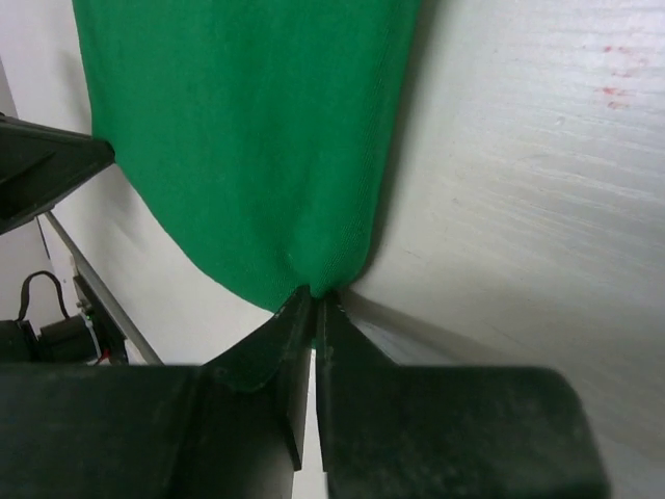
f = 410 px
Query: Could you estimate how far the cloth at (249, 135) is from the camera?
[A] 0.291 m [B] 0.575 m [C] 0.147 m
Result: C
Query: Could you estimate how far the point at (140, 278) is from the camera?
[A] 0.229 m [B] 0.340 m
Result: B
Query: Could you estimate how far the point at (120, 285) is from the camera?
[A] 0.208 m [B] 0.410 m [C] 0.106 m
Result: B
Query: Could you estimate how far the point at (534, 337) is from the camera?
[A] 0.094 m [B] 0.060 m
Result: A
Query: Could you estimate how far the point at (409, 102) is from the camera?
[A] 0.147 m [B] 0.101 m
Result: B
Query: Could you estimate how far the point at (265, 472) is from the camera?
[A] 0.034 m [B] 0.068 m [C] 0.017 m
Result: B
